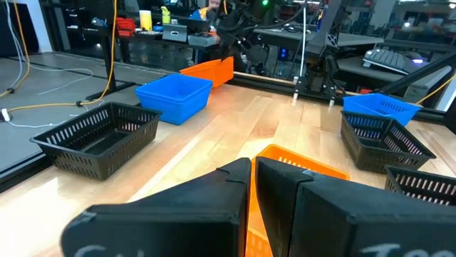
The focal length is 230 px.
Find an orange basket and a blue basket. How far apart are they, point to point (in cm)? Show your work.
Orange basket: at (276, 153), depth ≈ 33.8 cm
Blue basket: at (178, 89), depth ≈ 63.6 cm
Gap across the image ≈ 25.5 cm
Depth gap = 63.6 - 33.8 = 29.8 cm
Distance = √(gap across the image² + depth gap²) = √(25.5² + 29.8²) = 39.2 cm
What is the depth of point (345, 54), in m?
1.080
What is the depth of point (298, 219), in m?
0.061
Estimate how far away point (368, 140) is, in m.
0.520
